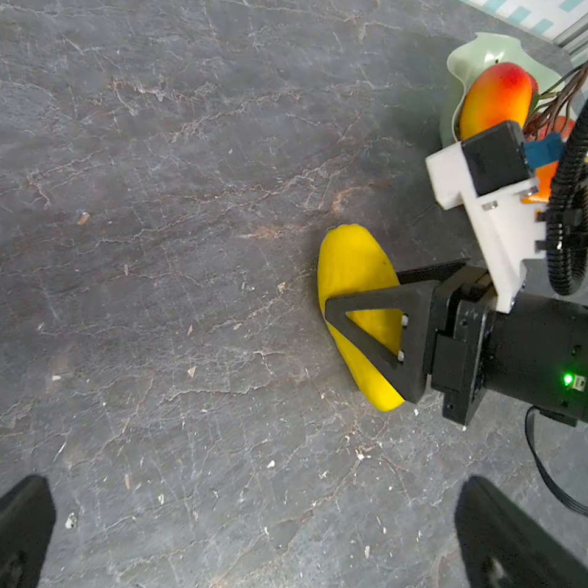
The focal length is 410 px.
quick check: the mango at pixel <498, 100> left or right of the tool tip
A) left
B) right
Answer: B
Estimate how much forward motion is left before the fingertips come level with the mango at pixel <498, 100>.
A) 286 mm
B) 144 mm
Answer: A
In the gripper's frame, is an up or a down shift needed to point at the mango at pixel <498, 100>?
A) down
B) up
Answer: B
